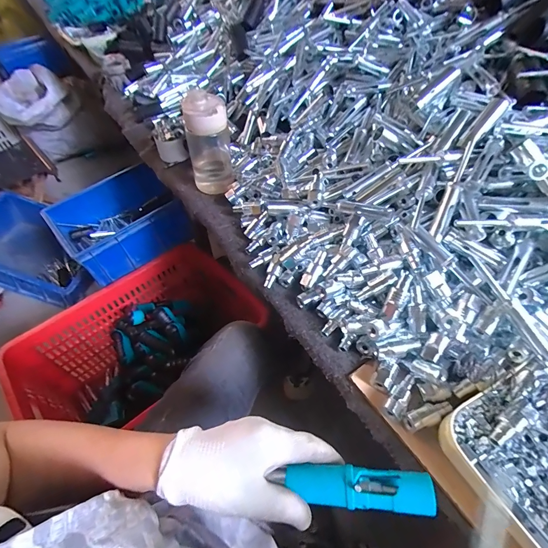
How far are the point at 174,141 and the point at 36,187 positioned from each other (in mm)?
1158

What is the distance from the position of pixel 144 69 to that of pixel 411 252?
0.900 meters

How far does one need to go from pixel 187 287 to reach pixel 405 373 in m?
0.805

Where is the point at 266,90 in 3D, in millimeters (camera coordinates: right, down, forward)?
(-15, -359, 613)

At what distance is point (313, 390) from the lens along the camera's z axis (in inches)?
35.76

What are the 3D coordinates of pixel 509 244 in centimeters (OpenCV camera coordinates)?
(26.5, -3.3, 35.2)

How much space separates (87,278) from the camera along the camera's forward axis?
1134 mm

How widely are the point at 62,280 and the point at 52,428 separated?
1.172m

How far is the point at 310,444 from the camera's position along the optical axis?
0.908 feet

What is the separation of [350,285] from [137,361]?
0.687m

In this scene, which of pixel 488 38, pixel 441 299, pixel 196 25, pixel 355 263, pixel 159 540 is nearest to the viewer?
pixel 159 540

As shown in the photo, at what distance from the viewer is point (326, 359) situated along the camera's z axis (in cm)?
38.8

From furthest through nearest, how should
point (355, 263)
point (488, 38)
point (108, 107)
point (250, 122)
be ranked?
point (108, 107) → point (250, 122) → point (488, 38) → point (355, 263)

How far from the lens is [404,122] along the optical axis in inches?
18.38

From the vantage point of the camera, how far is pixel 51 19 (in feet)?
5.416

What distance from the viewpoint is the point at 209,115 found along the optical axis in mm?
474

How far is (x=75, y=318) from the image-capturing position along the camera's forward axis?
0.806m

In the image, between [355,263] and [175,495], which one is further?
[355,263]

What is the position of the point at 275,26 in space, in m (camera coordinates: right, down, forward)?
(0.004, -0.522, 0.664)

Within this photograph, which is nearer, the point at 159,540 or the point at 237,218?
the point at 159,540

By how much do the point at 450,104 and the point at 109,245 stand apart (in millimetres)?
784

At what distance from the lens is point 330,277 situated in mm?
408

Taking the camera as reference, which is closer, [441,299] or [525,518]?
[525,518]
